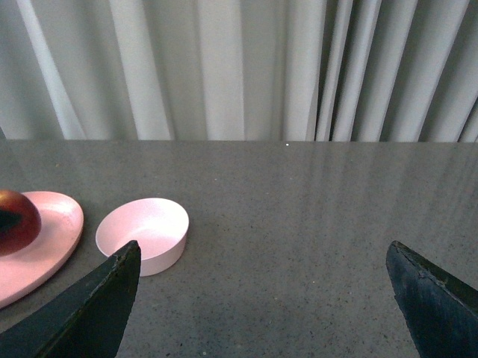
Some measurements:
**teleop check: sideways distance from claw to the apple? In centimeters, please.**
left 28.9

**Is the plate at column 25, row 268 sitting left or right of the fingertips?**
left

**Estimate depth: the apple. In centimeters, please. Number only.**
37.8

